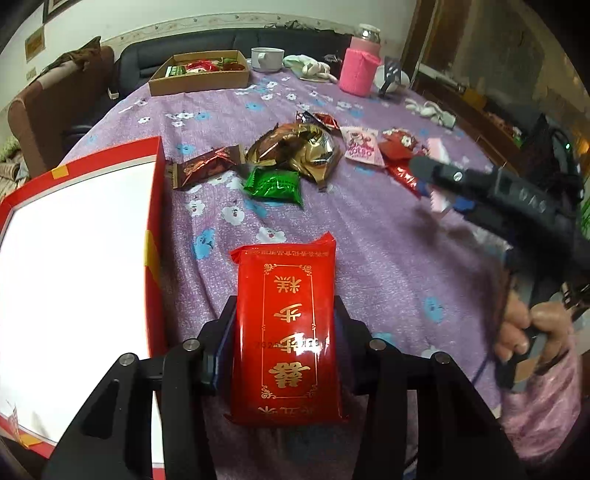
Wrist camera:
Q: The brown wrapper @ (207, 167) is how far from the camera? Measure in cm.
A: About 19.4 cm.
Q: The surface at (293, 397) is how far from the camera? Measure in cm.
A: About 8.0 cm.
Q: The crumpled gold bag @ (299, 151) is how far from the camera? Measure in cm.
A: About 20.9 cm.
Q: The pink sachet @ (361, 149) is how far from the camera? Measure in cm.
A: About 24.5 cm.
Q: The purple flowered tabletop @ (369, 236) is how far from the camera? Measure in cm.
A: About 18.5 cm.
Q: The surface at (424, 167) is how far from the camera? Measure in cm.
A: About 13.1 cm.
